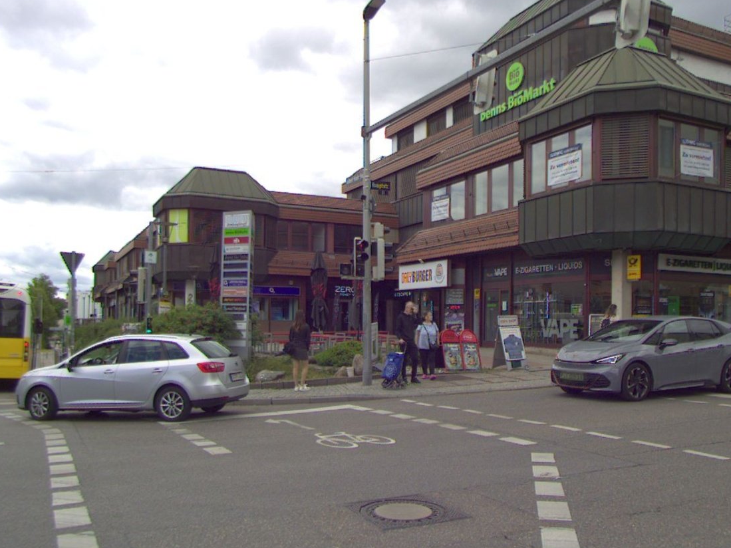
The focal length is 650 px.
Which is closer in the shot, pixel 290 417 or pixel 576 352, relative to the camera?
pixel 290 417

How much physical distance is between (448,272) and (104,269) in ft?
196

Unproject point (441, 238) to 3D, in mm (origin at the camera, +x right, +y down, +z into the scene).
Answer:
(2930, -1317, 25358)

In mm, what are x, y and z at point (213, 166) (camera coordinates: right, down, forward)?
(-8459, -5711, 36800)

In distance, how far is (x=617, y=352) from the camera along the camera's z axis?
11.9 meters

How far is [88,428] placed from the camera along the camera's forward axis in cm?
961

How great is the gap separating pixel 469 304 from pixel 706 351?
12.7 meters

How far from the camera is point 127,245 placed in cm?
5672

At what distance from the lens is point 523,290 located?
75.6 ft

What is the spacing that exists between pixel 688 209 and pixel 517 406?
36.1ft

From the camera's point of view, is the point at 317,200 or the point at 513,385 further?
the point at 317,200

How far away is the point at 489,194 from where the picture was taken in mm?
24676

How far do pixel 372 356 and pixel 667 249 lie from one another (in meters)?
9.70

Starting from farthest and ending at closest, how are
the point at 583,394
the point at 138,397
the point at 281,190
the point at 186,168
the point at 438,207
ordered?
the point at 281,190 > the point at 186,168 > the point at 438,207 > the point at 583,394 > the point at 138,397

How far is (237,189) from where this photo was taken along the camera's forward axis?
118 feet

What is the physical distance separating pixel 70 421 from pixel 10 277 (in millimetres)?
11321

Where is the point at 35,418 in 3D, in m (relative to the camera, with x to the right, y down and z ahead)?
(-5.50, 2.32, 10.83)

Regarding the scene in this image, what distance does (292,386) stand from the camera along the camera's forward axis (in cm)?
1394

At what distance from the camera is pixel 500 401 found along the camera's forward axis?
11.3 m

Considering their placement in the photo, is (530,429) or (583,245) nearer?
(530,429)

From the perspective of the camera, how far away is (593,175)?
18494mm

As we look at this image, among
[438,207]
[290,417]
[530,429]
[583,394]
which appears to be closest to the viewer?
[530,429]

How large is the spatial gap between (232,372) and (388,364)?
4.18 meters
